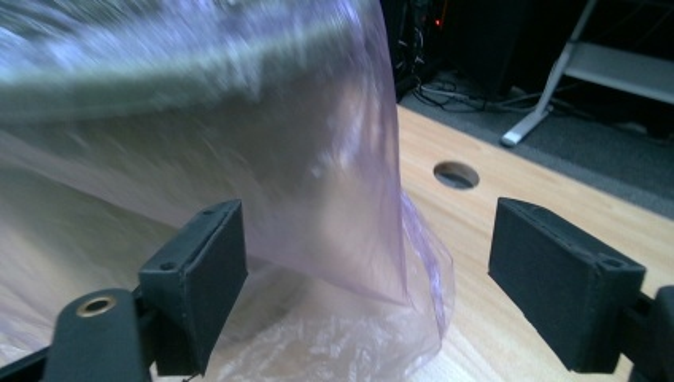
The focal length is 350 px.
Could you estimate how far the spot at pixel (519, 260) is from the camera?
Its depth is about 86 mm.
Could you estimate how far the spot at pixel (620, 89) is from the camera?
Its depth is about 1517 mm.
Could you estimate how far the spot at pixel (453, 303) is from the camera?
Its depth is about 262 mm.
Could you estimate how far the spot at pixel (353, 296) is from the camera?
Its depth is about 263 mm.
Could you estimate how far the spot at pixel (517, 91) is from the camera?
Its depth is about 1846 mm.
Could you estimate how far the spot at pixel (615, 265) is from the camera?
Its depth is about 64 mm.
